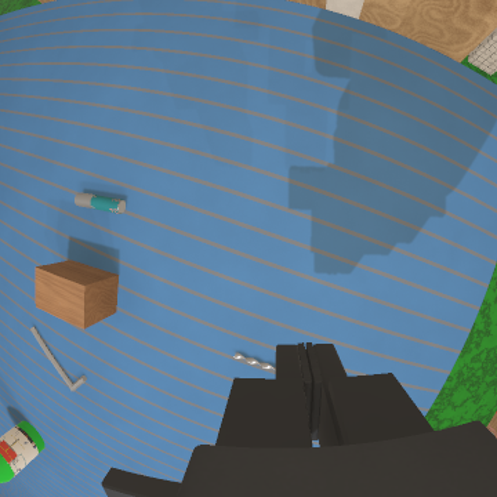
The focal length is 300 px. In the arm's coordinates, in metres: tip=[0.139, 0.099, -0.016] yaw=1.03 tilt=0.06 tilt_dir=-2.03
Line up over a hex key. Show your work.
Hex key: pixel (57, 365)
Spot straight below the gripper: (301, 310)
Offset right in the picture: about -0.221 m
Offset up in the picture: about -0.071 m
Picture right, in the arm's axes = (cos(yaw), sin(yaw)) = (cos(1.03), sin(1.03)) = (0.515, 0.857)
Picture up, in the arm's axes = (-sin(yaw), cos(yaw)) = (-0.857, 0.515)
Move = offset right * picture right + offset up * picture up = -0.221 * (0.515, 0.857) + (-0.071) * (-0.857, 0.515) = (-0.053, -0.226) m
Target = tip + move = (0.139, 0.099) + (-0.053, -0.226) = (0.086, -0.127) m
Length of the move = sqrt((-0.053)^2 + (-0.226)^2) = 0.232 m
Lined up to begin with (within 0.02 m)? 0.232 >= 0.02, so no
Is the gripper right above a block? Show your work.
Block: pixel (76, 291)
Spot straight below the gripper: (301, 310)
Offset right in the picture: about -0.141 m
Offset up in the picture: about 0.016 m
Picture right, in the arm's axes = (cos(yaw), sin(yaw)) = (cos(1.03), sin(1.03)) = (0.515, 0.857)
Picture up, in the arm's axes = (-sin(yaw), cos(yaw)) = (-0.857, 0.515)
Move = offset right * picture right + offset up * picture up = -0.141 * (0.515, 0.857) + 0.016 * (-0.857, 0.515) = (-0.086, -0.113) m
Target = tip + move = (0.139, 0.099) + (-0.086, -0.113) = (0.053, -0.014) m
Length of the move = sqrt((-0.086)^2 + (-0.113)^2) = 0.142 m
Lined up (within 0.02 m)? 0.142 >= 0.02, so no
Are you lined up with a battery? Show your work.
Battery: pixel (100, 203)
Spot straight below the gripper: (301, 310)
Offset right in the picture: about -0.142 m
Offset up in the picture: about 0.072 m
Picture right, in the arm's axes = (cos(yaw), sin(yaw)) = (cos(1.03), sin(1.03)) = (0.515, 0.857)
Picture up, in the arm's axes = (-sin(yaw), cos(yaw)) = (-0.857, 0.515)
Move = offset right * picture right + offset up * picture up = -0.142 * (0.515, 0.857) + 0.072 * (-0.857, 0.515) = (-0.135, -0.085) m
Target = tip + move = (0.139, 0.099) + (-0.135, -0.085) = (0.004, 0.014) m
Length of the move = sqrt((-0.135)^2 + (-0.085)^2) = 0.160 m
Lined up (within 0.02 m)? 0.160 >= 0.02, so no
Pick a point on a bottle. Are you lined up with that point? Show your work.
Bottle: pixel (20, 446)
Spot straight below the gripper: (301, 310)
Offset right in the picture: about -0.309 m
Offset up in the picture: about -0.188 m
Picture right, in the arm's axes = (cos(yaw), sin(yaw)) = (cos(1.03), sin(1.03)) = (0.515, 0.857)
Picture up, in the arm's axes = (-sin(yaw), cos(yaw)) = (-0.857, 0.515)
Move = offset right * picture right + offset up * picture up = -0.309 * (0.515, 0.857) + (-0.188) * (-0.857, 0.515) = (0.002, -0.362) m
Target = tip + move = (0.139, 0.099) + (0.002, -0.362) = (0.141, -0.263) m
Length of the move = sqrt(0.002^2 + (-0.362)^2) = 0.362 m
Lined up (within 0.02 m)? 0.362 >= 0.02, so no
